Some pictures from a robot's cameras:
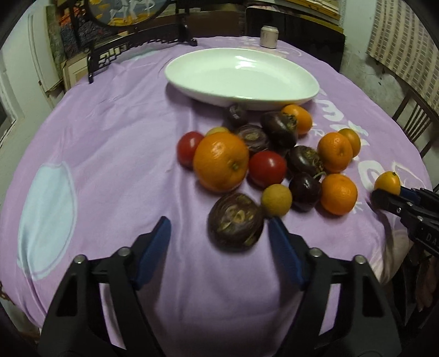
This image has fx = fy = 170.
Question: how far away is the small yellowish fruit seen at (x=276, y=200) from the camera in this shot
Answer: 11.3 cm

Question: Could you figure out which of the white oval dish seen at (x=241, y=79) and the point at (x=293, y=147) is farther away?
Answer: The white oval dish seen at (x=241, y=79)

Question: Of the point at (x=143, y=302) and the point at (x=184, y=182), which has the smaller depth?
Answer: The point at (x=143, y=302)

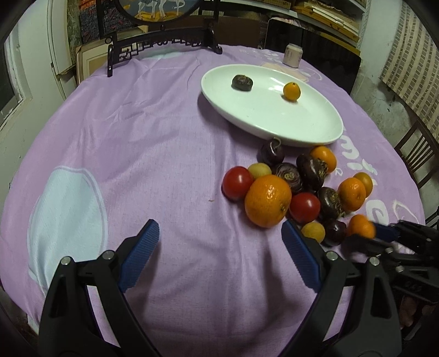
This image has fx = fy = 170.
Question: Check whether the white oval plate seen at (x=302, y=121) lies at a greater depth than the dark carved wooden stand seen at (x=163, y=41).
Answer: No

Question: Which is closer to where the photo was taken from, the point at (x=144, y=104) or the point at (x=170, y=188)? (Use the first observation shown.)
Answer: The point at (x=170, y=188)

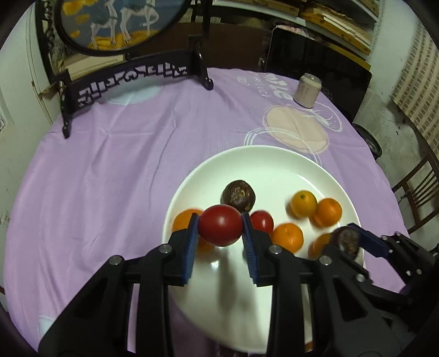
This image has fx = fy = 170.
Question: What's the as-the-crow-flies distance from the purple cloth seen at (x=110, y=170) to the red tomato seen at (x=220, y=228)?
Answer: 20.2 cm

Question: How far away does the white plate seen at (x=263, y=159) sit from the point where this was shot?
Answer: 23.0 cm

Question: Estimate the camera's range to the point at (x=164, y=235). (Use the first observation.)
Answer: 10.0 cm

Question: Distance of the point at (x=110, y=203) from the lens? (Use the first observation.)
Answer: 12.4 cm

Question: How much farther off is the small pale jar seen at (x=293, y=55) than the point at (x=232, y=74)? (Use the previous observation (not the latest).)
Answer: 15.1 cm

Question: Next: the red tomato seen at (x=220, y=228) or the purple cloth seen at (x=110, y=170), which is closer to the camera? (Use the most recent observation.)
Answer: The red tomato

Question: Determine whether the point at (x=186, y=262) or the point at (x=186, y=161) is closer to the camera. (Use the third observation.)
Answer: The point at (x=186, y=262)

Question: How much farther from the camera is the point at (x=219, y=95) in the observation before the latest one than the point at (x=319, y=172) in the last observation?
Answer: 3.5 cm

